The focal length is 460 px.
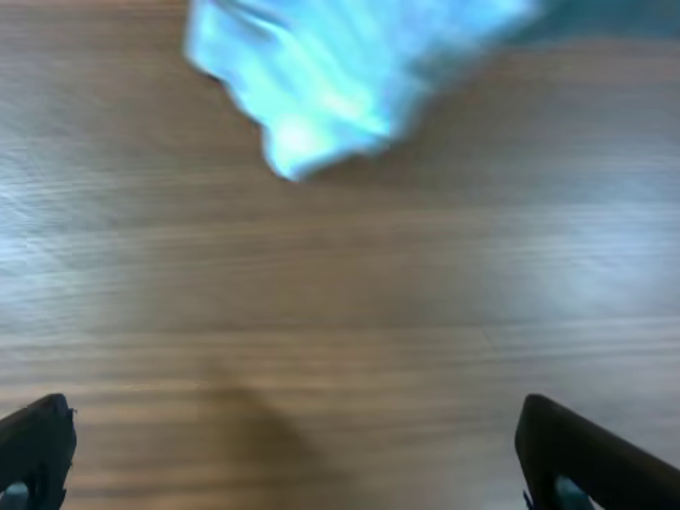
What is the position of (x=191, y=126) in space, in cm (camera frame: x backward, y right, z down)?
(-16.4, -5.4, -4.7)

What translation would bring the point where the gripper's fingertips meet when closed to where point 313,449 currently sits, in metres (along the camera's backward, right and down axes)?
(-0.069, 0.000, 0.036)

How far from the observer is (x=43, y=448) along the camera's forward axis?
0.261 feet

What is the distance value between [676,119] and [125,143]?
227 millimetres

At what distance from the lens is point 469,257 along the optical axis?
0.601 feet

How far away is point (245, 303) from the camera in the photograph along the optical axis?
163mm

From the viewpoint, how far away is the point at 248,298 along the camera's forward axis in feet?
0.54

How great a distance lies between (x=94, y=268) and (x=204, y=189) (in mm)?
47

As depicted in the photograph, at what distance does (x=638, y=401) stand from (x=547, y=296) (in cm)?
5.7

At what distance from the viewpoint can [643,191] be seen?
0.665ft

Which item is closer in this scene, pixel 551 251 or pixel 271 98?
pixel 271 98

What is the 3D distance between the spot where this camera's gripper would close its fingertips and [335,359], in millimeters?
74

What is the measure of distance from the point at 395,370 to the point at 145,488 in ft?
0.32

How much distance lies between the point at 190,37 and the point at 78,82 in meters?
0.04

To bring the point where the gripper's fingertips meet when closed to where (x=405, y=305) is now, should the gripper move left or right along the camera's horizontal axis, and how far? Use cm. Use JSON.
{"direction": "right", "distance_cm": 3.4}

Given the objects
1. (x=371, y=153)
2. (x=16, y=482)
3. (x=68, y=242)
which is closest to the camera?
(x=16, y=482)

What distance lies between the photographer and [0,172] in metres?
0.15

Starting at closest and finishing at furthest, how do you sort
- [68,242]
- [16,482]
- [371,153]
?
[16,482] < [68,242] < [371,153]

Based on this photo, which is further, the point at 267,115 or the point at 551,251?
the point at 551,251

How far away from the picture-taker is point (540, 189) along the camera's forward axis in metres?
0.19

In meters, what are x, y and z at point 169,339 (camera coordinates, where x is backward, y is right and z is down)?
(-0.156, -0.060, 0.029)

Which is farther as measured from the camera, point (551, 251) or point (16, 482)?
point (551, 251)

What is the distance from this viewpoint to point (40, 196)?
15.0cm

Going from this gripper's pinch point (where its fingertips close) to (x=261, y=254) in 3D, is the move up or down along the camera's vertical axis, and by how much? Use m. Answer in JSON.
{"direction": "up", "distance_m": 0.034}

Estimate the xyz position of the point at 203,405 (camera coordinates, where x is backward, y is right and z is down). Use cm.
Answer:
(-15.7, -4.8, 5.3)

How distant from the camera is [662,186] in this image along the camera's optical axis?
20.5 cm

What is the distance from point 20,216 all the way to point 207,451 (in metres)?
0.10
